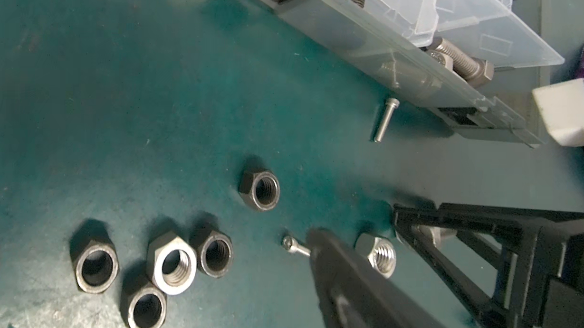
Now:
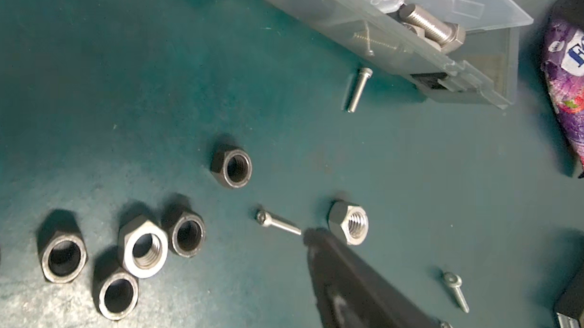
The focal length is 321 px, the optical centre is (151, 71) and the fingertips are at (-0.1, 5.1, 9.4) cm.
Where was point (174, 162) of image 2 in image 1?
[203, 180]
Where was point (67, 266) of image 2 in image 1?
[99, 276]
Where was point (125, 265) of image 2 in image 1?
[155, 280]
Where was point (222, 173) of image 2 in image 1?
[250, 195]
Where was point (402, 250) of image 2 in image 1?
[431, 290]
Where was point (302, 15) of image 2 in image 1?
[331, 44]
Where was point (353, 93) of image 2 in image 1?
[380, 124]
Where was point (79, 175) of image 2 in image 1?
[112, 187]
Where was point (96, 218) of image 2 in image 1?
[127, 231]
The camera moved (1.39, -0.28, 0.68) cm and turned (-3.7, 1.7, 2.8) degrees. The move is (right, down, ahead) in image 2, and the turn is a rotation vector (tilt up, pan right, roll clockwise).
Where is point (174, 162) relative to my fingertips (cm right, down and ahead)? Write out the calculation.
Same point in image 1: (203, 180)
Lens distortion: small
Without the rotation = (203, 180) rotated by (3.7, -1.7, -2.8) degrees = (197, 155)
Disparity in x = 197 - 174 = 23 px
Pixels from centre = 197 - 151 = 46 px
Depth = (focal length × move right - pixels from centre × move ahead) / disparity = (321 × 1.39 - 46 × 0.68) / 23 = (446.19 - 31.28) / 23 = 414.91 / 23 = 18.0 cm
Right of the camera ≈ 1.3 cm
Down from the camera ≈ 4.7 cm
Offset = (right, down, depth) - fingertips = (1.3, 4.7, 18.0) - (-0.1, 5.1, 9.4) = (1.4, -0.4, 8.6) cm
Between the fingers? no
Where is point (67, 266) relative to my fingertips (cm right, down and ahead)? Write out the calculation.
Same point in image 1: (99, 276)
Lens distortion: small
Without the rotation = (99, 276) rotated by (3.7, -1.7, -2.8) degrees = (101, 251)
Disparity in x = 101 - 67 = 34 px
Pixels from centre = 101 - 151 = -50 px
Depth = (focal length × move right - pixels from centre × move ahead) / disparity = (321 × 1.39 - (-50) × 0.68) / 34 = (446.19 - (-34)) / 34 = 480.19 / 34 = 14.1 cm
Right of the camera ≈ -3.7 cm
Down from the camera ≈ 8.0 cm
Offset = (right, down, depth) - fingertips = (-3.7, 8.0, 14.1) - (-0.1, 5.1, 9.4) = (-3.6, 2.9, 4.7) cm
Between the fingers? no
